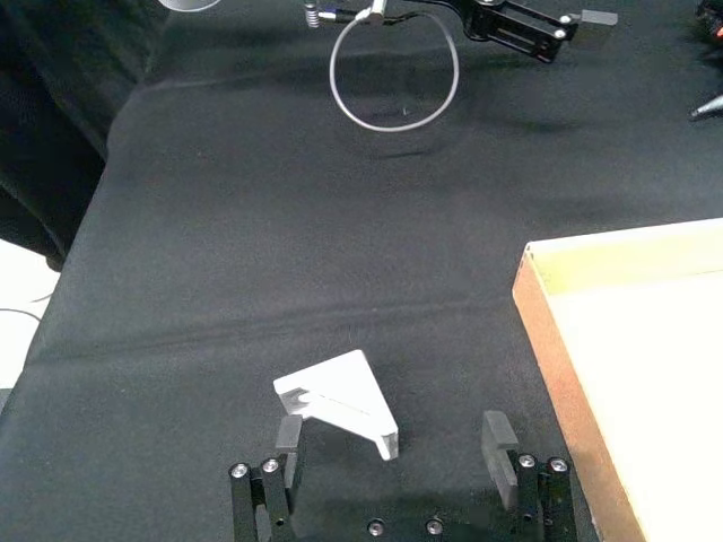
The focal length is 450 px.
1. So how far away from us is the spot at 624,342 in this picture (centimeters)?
22.1cm
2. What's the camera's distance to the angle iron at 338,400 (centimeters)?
18.3cm
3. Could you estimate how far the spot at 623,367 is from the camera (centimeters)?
21.4cm
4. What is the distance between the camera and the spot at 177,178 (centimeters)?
32.0cm
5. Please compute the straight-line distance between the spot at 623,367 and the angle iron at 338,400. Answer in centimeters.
14.0cm
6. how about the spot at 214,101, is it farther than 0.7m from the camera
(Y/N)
N
